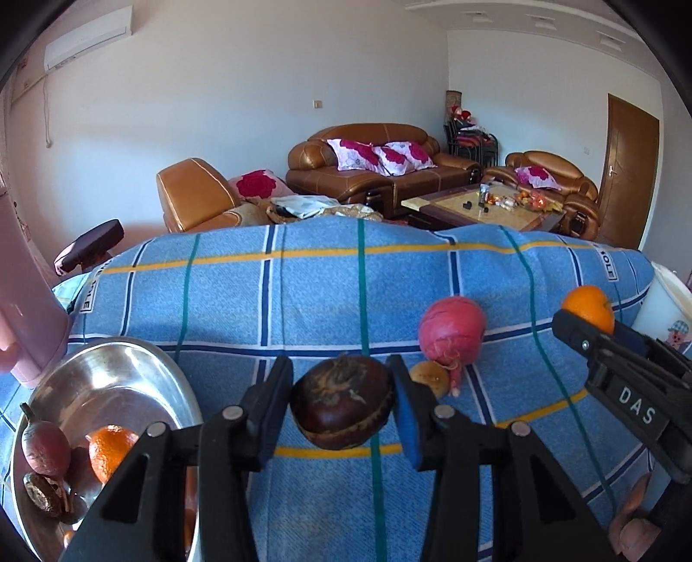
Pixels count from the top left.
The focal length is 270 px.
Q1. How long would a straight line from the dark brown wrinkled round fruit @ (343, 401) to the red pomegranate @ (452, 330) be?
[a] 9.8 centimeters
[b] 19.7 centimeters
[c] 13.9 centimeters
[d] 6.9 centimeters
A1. [a] 9.8 centimeters

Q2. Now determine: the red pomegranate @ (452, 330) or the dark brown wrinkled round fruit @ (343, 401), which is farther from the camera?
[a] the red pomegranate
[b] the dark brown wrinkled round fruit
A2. [a] the red pomegranate

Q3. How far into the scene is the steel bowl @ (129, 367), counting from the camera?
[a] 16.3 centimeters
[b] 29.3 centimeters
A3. [a] 16.3 centimeters

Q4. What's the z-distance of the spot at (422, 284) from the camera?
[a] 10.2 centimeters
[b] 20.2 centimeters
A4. [b] 20.2 centimeters

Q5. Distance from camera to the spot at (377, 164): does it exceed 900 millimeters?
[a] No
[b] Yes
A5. [b] Yes

